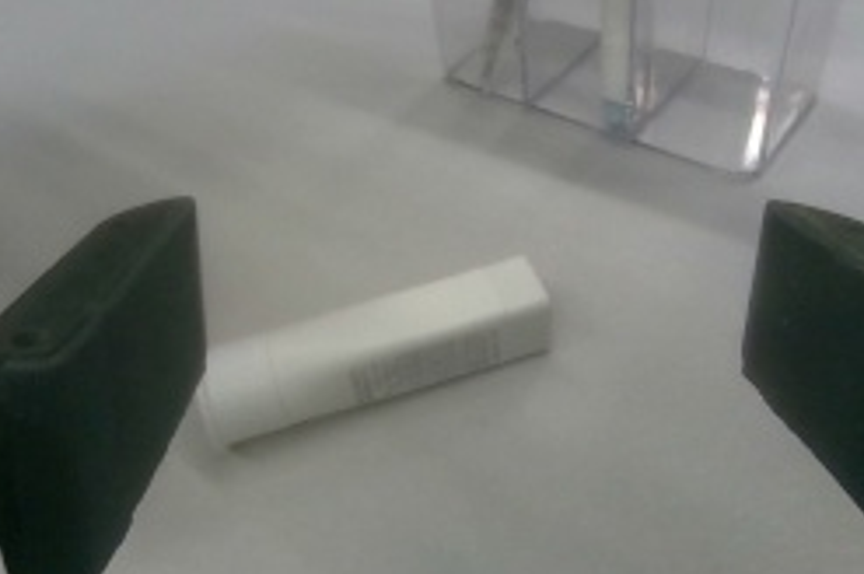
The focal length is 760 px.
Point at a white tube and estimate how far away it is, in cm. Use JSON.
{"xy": [452, 327], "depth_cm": 18.7}
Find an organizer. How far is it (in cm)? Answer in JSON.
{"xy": [634, 1], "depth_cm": 22.4}
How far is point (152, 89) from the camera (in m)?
0.336
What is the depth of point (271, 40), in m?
0.353
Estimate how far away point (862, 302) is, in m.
0.078
